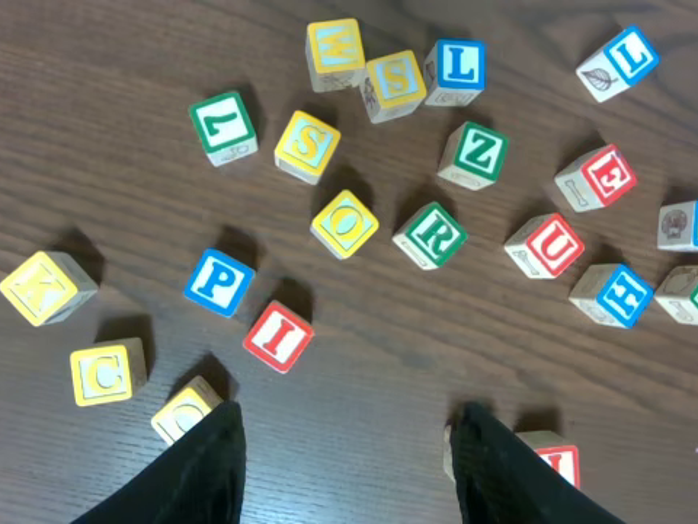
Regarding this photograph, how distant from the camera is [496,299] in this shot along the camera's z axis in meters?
0.32

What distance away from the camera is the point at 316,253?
0.30m

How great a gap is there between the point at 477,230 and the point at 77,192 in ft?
0.83

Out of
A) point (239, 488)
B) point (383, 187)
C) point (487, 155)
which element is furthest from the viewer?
point (383, 187)

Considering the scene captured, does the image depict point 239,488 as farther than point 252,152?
No

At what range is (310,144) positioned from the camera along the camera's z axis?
0.893ft

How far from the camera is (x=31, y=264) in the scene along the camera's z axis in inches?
9.84

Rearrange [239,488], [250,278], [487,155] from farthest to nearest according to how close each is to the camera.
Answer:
[487,155] → [250,278] → [239,488]

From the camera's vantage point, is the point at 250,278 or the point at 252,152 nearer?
the point at 250,278

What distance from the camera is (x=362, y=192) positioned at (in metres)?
0.31

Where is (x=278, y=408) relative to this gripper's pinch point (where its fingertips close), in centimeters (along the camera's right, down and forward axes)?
(-4.2, 5.8, 20.0)

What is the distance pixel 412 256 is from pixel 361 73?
0.12m

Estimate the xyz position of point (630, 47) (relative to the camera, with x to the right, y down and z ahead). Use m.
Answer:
(0.180, -0.138, 0.302)

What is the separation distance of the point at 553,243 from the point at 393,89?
0.14 metres

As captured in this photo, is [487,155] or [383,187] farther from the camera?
[383,187]

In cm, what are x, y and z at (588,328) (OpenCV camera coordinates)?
(16.4, 4.5, 32.4)

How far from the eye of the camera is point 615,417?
32.5cm

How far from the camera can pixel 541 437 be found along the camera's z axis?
1.003 feet

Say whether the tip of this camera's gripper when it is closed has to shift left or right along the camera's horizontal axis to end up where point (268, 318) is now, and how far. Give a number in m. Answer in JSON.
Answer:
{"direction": "left", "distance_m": 0.044}

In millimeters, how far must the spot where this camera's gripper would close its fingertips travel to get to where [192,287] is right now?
187

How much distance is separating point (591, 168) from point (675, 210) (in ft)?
0.26

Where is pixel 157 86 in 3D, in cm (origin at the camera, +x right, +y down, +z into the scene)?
(-11.9, -10.9, 29.1)

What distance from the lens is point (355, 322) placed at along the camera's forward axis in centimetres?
30.3

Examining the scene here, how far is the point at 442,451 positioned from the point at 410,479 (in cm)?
2.7

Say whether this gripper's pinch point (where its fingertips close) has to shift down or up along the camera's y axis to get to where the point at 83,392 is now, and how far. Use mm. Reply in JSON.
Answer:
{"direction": "down", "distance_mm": 36}

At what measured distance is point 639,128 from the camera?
334 millimetres

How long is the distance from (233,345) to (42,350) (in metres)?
0.11
